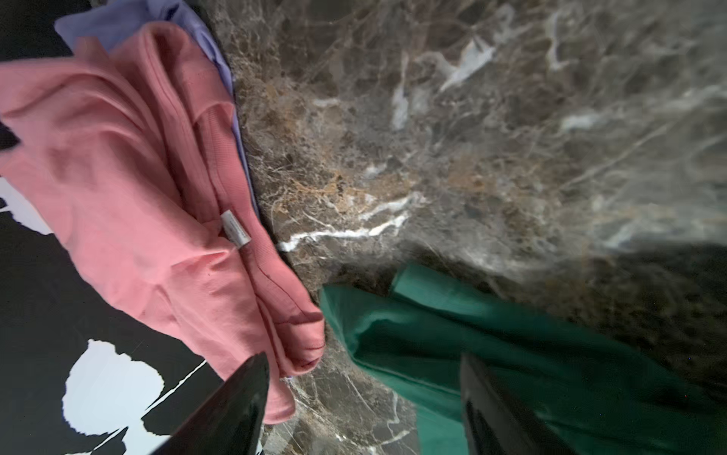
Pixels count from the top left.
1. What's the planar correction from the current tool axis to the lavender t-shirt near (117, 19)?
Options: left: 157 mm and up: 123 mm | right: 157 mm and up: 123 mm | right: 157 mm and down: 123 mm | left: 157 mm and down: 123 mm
left: 157 mm and up: 123 mm
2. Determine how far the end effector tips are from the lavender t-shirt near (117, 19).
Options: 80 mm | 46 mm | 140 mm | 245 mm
245 mm
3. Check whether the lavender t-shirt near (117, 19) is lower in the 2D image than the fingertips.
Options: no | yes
no
